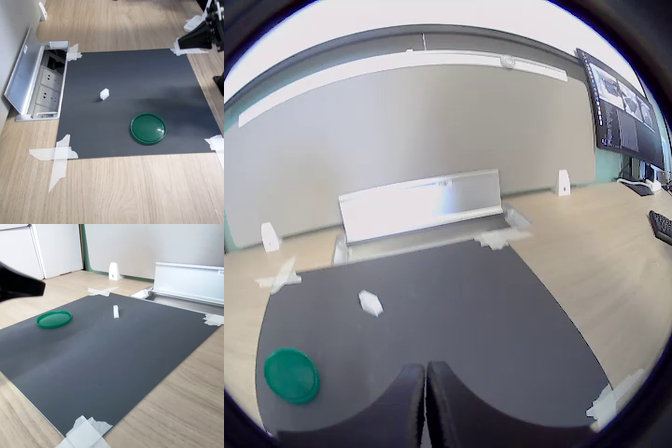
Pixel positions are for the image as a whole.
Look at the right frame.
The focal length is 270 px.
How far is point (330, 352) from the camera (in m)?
0.238
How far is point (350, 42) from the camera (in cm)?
34.4
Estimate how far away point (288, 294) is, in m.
0.330
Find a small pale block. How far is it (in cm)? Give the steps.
Pixel: (368, 303)
Endpoints: (359, 292), (380, 313)
Apparent span = √((380 − 359)² + (313 − 292)²) = 30 px
Physical span ≈ 3.4 cm
Distance from the camera = focal length × physical span / apparent span = 270 × 3.4 / 30 = 30.6 cm
